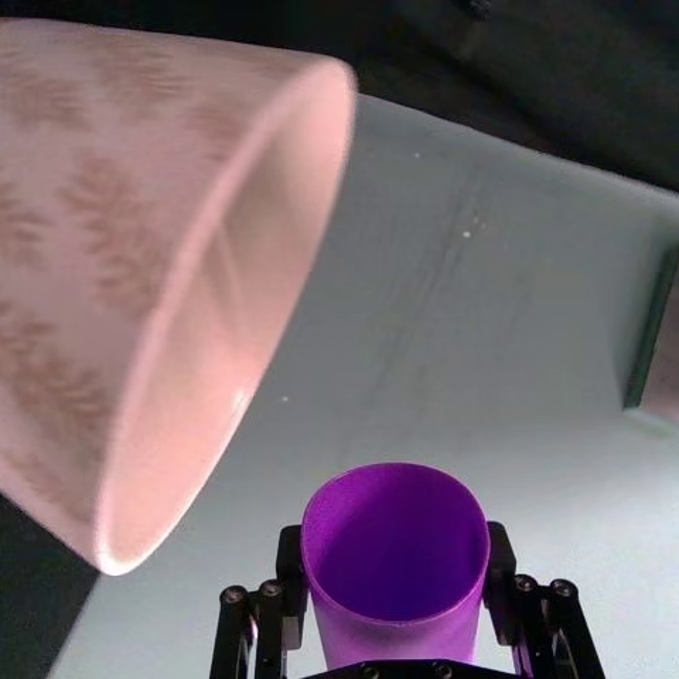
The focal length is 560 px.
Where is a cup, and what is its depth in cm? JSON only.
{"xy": [120, 191], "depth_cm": 8.6}
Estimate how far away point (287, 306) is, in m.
0.204
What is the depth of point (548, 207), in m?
0.824
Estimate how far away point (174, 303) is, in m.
0.082
